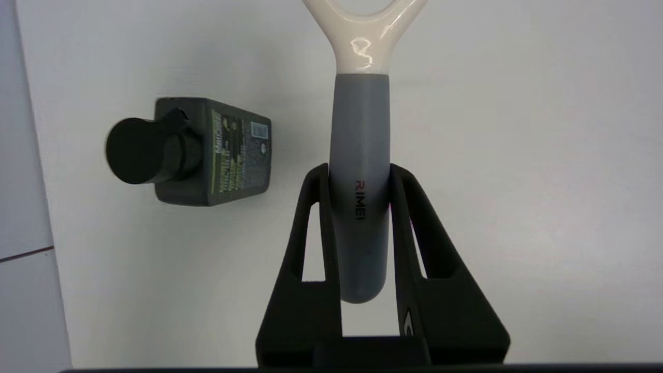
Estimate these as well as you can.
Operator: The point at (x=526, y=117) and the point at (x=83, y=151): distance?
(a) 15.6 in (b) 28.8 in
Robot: a
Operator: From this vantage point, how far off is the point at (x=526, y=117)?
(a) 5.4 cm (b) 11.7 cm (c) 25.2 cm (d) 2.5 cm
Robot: c
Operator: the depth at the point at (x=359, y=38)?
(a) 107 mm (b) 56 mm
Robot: a
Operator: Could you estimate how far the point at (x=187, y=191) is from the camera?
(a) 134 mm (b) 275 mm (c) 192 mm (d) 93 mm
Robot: c
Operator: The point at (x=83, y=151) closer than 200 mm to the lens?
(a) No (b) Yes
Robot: a
